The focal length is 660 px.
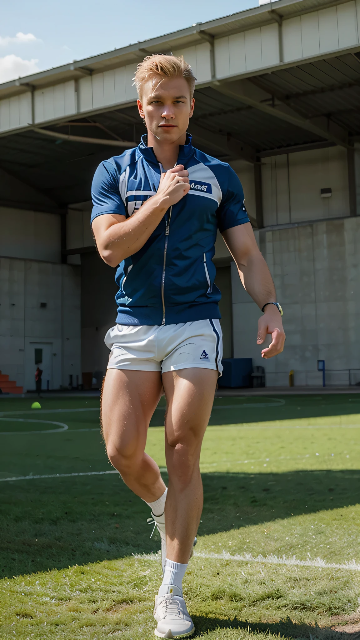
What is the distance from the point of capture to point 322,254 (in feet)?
107

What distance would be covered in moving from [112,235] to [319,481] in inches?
163

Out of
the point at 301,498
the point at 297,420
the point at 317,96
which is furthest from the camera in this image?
the point at 317,96

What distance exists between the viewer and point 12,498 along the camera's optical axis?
223 inches

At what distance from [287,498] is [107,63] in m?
22.1

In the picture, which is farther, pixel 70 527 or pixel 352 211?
pixel 352 211

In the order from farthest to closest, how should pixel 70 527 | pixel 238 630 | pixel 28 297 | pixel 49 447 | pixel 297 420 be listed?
pixel 28 297, pixel 297 420, pixel 49 447, pixel 70 527, pixel 238 630

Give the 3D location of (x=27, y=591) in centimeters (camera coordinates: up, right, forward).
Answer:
(-131, -74, 320)

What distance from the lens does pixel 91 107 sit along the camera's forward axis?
25.3 m

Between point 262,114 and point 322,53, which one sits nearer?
point 322,53

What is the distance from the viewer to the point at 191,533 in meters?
2.90

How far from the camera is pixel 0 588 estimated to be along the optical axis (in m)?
3.24

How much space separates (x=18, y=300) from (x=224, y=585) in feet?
123

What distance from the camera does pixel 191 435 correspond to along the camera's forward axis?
2891 millimetres

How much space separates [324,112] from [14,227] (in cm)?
1964

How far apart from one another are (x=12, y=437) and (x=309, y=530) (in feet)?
25.4

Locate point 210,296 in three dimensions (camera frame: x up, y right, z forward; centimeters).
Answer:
(11, 14, 310)

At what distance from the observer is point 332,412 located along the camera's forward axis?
1575 centimetres

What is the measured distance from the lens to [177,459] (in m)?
2.90

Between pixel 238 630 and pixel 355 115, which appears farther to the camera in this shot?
pixel 355 115

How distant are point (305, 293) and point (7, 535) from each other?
29.8m

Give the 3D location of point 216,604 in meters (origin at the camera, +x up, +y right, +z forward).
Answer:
(-1.29, 0.17, 3.00)

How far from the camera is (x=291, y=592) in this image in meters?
3.13
